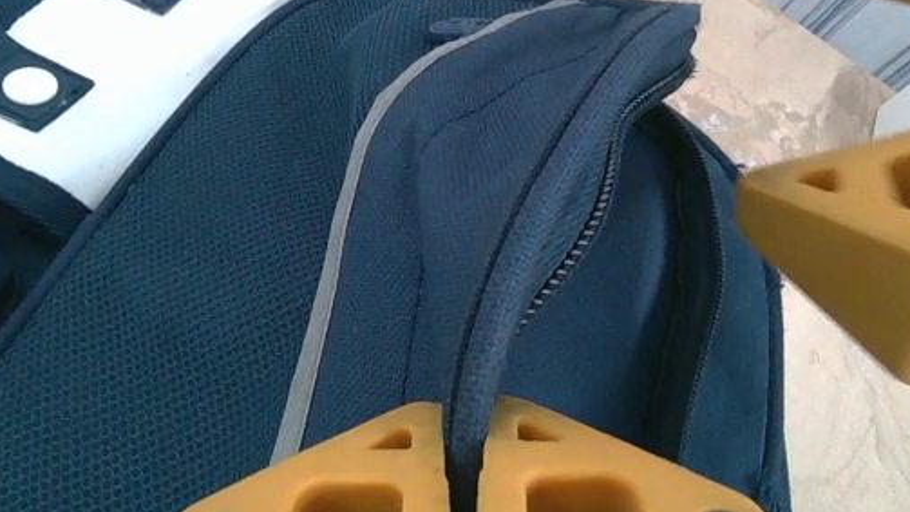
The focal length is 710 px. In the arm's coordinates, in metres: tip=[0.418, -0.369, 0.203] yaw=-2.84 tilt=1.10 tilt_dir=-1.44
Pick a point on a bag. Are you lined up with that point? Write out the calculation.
Bag: at (241, 187)
Going straight down, the gripper lands at: (459, 431)
Gap right in the image ~ -0.037 m
Gap up in the image ~ 0.082 m
Image right, in the arm's axes = (cos(yaw), sin(yaw)) = (cos(-2.84), sin(-2.84)) = (-0.955, -0.297)
Image up, in the arm's axes = (-sin(yaw), cos(yaw)) = (0.297, -0.955)
Move = gap right * image right + gap up * image up = -0.037 * (-0.955, -0.297) + 0.082 * (0.297, -0.955) = (0.060, -0.067) m
Goal = tip + move = (0.418, -0.369) + (0.060, -0.067) = (0.478, -0.436) m
Distance to move = sqrt(0.060**2 + (-0.067)**2) = 0.090 m
Lined up (within 0.02 m)? 0.090 >= 0.02, so no
